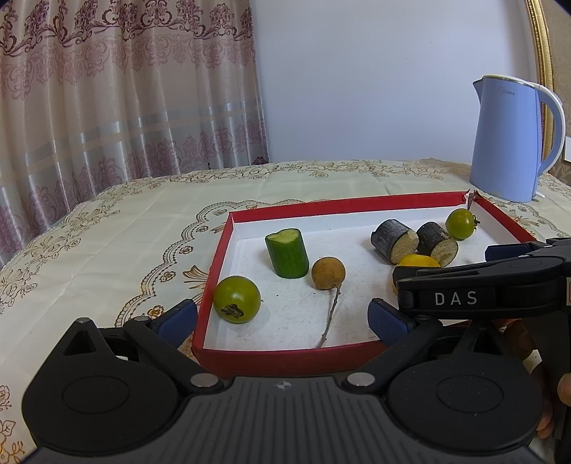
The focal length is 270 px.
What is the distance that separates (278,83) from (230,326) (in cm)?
123.8

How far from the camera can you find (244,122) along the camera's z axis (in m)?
1.22

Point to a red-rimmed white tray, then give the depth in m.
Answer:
(286, 359), 0.133 m

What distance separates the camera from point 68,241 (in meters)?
0.35

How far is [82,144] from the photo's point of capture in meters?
0.64

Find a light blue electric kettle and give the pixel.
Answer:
[510, 139]

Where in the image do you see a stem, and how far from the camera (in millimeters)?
(331, 313), 191 millimeters

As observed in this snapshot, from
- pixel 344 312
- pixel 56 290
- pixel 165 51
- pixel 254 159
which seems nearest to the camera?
pixel 344 312

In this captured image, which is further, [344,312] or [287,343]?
[344,312]

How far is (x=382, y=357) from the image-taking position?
6.9cm

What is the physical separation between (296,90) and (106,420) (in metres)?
1.30

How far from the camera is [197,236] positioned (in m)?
0.33

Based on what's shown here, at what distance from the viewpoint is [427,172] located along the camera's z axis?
19.41 inches

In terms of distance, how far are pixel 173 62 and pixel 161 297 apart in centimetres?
92.0

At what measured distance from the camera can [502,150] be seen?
1.109 ft

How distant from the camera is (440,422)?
0.04m

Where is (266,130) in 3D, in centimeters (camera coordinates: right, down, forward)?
(-8.8, -54.2, 128.8)

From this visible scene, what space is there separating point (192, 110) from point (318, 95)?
1.832ft

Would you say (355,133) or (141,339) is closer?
(141,339)

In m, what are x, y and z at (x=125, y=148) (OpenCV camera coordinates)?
(-0.517, -0.290, 0.731)
